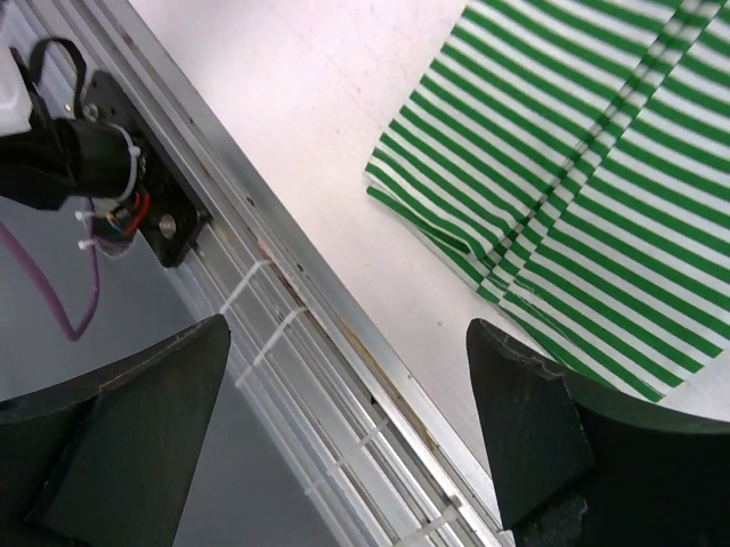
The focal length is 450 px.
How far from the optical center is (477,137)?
0.789 feet

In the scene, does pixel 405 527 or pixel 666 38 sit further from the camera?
pixel 405 527

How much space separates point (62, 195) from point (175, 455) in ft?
1.03

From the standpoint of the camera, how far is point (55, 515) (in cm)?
6.9

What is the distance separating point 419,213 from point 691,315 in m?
0.14

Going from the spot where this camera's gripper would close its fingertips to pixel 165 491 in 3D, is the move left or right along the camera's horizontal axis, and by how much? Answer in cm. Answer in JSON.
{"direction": "left", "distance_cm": 4.1}

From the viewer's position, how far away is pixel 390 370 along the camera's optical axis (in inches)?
11.36

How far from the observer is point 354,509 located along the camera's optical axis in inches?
12.40

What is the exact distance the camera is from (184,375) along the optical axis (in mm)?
113

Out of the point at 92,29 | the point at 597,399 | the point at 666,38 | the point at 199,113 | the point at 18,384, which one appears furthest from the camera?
the point at 18,384

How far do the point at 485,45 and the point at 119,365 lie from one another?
22.9cm

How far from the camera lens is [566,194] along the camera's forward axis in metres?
0.22

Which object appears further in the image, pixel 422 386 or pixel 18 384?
pixel 18 384

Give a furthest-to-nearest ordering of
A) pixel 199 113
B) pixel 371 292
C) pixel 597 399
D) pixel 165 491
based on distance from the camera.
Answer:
pixel 199 113, pixel 371 292, pixel 165 491, pixel 597 399

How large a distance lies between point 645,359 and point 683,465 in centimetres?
18.8

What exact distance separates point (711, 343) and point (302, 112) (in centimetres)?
26.4

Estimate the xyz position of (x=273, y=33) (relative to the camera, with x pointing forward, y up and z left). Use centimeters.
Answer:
(30.9, 17.2, 6.4)

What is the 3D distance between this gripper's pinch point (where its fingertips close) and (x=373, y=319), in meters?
0.14

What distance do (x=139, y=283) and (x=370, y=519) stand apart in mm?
294

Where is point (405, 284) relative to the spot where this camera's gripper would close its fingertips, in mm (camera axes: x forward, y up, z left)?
(125, 14, -31)

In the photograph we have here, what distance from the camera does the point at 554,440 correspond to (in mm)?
82

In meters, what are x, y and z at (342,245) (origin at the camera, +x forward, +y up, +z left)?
(0.296, 0.023, 0.015)

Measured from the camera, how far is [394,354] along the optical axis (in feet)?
0.94

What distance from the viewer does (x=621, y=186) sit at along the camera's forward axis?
0.21 metres

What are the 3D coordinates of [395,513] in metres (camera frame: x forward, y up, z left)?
(0.298, -0.156, -0.020)

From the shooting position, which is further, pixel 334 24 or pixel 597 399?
pixel 334 24

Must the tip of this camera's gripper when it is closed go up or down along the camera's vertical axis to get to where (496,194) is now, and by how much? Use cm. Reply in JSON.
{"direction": "up", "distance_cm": 6.2}
